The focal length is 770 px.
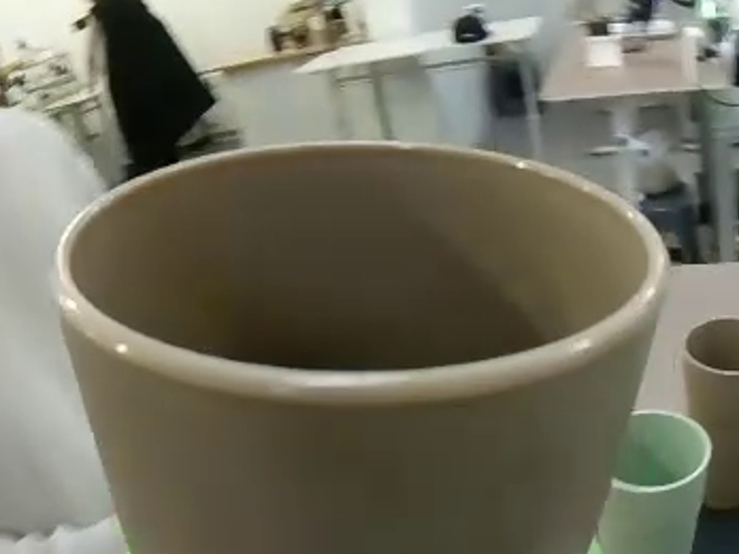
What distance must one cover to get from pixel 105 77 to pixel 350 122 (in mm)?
1400

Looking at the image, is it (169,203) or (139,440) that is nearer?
(139,440)

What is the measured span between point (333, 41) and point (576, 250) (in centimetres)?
456.2

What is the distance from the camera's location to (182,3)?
5627 mm

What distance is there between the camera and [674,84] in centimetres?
205.0

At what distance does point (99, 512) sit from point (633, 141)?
192.4 centimetres

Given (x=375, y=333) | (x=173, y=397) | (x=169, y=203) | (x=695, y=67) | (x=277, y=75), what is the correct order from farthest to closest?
(x=277, y=75)
(x=695, y=67)
(x=375, y=333)
(x=169, y=203)
(x=173, y=397)

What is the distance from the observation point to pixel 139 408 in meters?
0.071

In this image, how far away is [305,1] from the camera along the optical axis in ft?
16.250

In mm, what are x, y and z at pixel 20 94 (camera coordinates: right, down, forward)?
(-2750, -1456, 5562)

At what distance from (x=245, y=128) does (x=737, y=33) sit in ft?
13.325

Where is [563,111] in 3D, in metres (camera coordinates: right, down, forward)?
(1.289, -1.090, 4.929)

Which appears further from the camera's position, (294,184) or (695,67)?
(695,67)

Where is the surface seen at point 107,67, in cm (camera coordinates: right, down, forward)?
(-136.0, -110.4, 377.4)

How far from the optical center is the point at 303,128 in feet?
15.065

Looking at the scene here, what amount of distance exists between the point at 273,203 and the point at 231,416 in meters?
0.061

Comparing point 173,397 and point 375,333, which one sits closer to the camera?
point 173,397

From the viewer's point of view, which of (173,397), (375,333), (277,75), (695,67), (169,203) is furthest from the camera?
(277,75)

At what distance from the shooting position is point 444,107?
4.162 m

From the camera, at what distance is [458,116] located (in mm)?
4364

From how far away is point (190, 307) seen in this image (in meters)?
0.117

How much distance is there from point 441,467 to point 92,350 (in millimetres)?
35

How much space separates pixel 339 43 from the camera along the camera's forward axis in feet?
14.678
